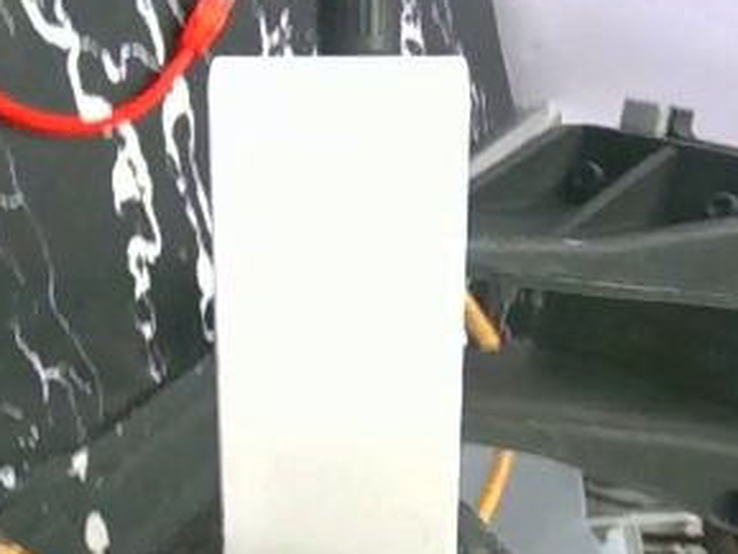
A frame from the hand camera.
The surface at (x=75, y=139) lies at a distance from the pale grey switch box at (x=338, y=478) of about 0.346 meters.
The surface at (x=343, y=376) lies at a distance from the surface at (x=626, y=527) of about 0.904 meters.
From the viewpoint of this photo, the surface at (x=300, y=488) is 0.100 meters away.
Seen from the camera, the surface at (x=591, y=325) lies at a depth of 0.244 meters.
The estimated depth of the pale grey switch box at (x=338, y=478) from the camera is 0.100 meters.
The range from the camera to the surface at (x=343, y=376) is 0.098 meters.
